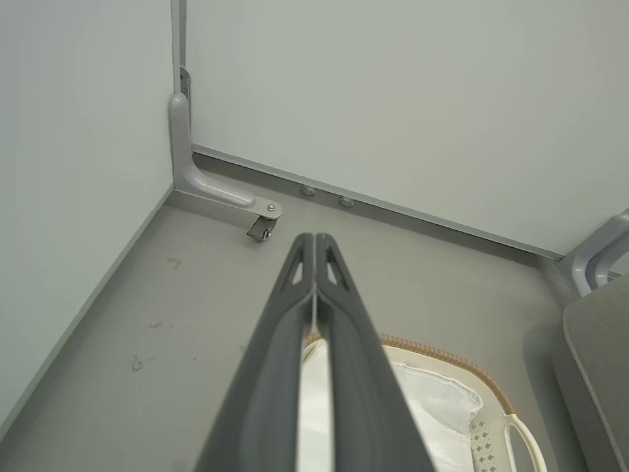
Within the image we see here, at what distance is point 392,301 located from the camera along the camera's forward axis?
65.9 cm

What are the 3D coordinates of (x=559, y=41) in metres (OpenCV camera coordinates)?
(0.380, -0.301, 0.476)

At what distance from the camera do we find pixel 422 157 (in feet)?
2.120

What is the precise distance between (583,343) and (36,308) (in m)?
0.778

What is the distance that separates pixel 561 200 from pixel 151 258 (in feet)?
2.773

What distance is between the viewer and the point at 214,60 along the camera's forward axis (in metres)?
0.548

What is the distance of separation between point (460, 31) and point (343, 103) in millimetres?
213

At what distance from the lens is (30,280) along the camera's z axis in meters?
0.297

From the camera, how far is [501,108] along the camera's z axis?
560 millimetres

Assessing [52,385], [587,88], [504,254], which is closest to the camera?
[52,385]

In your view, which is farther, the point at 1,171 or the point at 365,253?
the point at 365,253

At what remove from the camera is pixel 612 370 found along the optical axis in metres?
0.479

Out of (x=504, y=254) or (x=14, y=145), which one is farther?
(x=504, y=254)

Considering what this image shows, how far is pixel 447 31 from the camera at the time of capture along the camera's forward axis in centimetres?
48.3

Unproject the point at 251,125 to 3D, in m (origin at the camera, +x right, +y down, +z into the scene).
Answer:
(-0.124, -0.223, 0.632)

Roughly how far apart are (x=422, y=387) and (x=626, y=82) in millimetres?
595

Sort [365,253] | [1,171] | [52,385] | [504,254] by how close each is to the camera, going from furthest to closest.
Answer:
[504,254] > [365,253] > [52,385] > [1,171]

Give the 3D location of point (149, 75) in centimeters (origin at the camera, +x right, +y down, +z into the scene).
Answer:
(-21.0, -20.6, 39.1)

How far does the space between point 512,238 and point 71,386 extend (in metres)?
0.907

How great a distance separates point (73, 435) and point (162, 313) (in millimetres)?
189

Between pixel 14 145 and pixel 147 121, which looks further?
pixel 147 121

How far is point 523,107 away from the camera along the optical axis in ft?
1.821

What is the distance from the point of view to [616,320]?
1.622 ft
